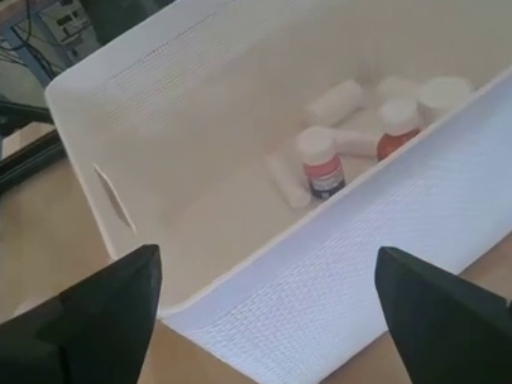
1. Should you shift left or right to be lined up with the white tube at (286,178)?
That's right.
2. How far must the end effector travel sideways and vertically to aim directly at the white cap at (401,109)? In cm, please.
Shift it 13.5 centimetres to the right and 0.7 centimetres up.
3. Should the hand be moved left or right to match up with the basket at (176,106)?
Easy: left.
4. how far is the small white-capped bottle at (316,150) away from the gripper tips
In cm, please.
The fingertips are 31.4 centimetres from the small white-capped bottle at (316,150).
5. How far forward, along the gripper's axis, is the white tube at (286,178) from the tips of the jaws? In cm, please.
The white tube at (286,178) is 35.7 centimetres ahead.
6. Depth estimate for the white cap at (401,109), please. In cm, please.
The depth is 36.0 centimetres.
7. After a 20 centimetres push forward along its pointing axis, is the end effector still shy of the basket? Return a boolean.
True
